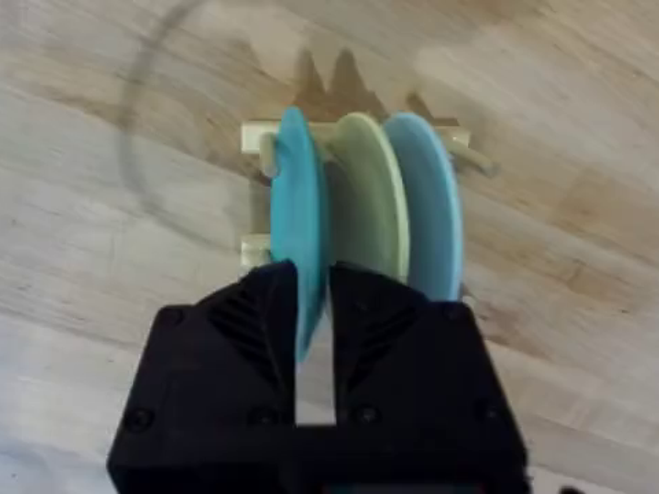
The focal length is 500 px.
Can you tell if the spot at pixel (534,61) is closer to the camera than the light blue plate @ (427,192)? no
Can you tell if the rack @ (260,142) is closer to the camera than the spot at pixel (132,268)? yes
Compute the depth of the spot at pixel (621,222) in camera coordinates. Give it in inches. about 13.2 in
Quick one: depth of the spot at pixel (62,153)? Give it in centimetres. about 26.6 cm
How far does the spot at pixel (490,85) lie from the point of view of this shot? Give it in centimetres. about 28.7 cm
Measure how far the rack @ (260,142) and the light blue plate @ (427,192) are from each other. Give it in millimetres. about 93 mm
